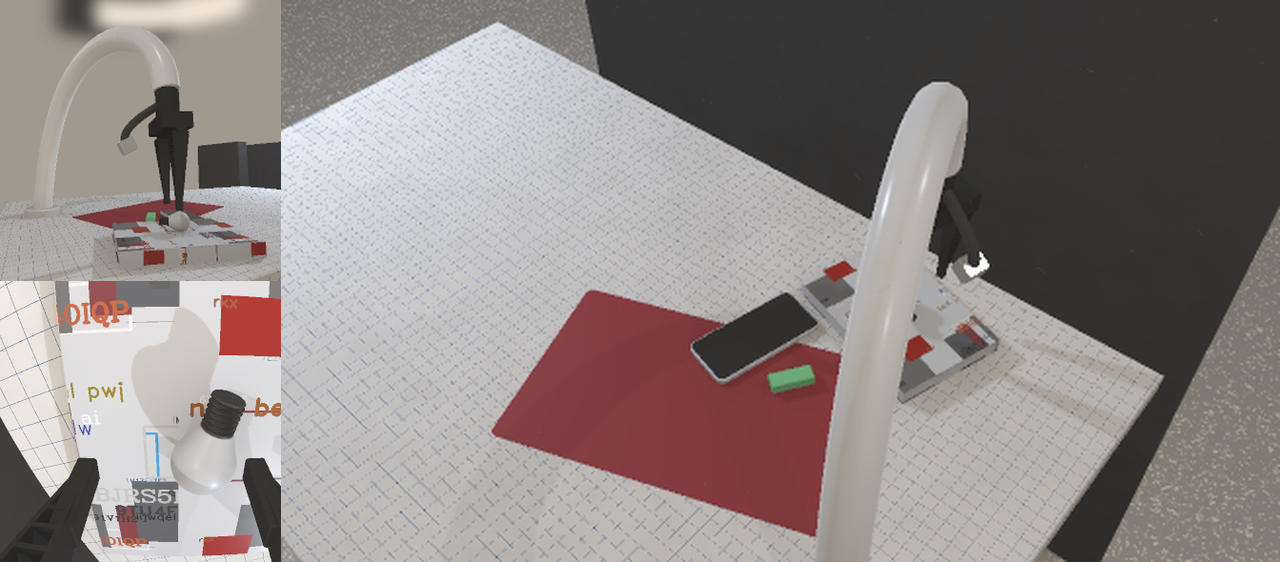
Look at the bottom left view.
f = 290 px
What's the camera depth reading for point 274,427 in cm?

14.5

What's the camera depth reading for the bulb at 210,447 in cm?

12.4

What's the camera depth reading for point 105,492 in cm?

18.0

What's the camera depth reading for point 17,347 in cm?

16.2

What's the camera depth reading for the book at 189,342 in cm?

12.8

